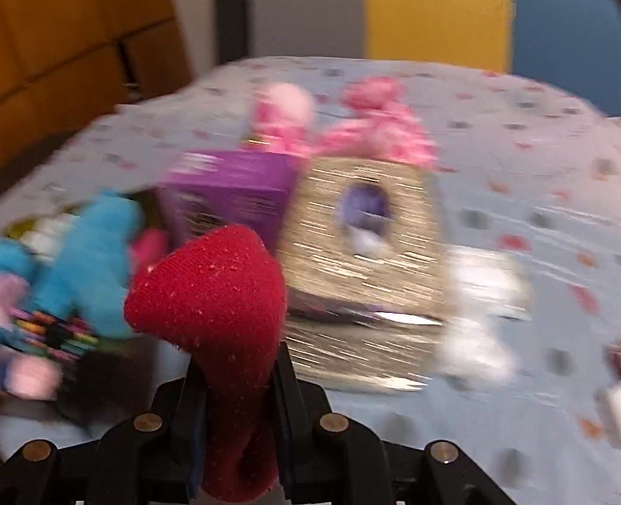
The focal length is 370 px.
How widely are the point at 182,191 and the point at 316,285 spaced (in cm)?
17.1

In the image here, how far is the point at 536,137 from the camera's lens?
51.4 centimetres

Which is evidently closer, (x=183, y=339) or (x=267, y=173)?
(x=183, y=339)

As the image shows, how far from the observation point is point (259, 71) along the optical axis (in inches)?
32.52

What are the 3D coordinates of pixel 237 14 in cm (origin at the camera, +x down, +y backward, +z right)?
(-80.8, -103.0, -20.9)

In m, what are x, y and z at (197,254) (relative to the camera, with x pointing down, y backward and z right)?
(0.001, -0.103, -0.033)

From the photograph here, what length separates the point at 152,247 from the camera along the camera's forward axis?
361mm

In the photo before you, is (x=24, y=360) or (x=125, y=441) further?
(x=24, y=360)

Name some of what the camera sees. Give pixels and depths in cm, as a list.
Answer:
- red sock (218, 292): 9.5 cm
- tray (22, 226): 39.7 cm

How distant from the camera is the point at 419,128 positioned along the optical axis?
38.1 centimetres

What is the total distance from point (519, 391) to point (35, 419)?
1.392 ft

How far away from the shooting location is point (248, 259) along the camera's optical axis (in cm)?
10.6

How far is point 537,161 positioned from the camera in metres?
0.48

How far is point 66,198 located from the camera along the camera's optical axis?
20.19 inches

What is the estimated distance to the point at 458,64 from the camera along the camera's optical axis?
0.79 metres

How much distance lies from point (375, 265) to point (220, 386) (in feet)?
0.48

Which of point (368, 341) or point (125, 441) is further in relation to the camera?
point (368, 341)

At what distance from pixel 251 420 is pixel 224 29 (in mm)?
1307
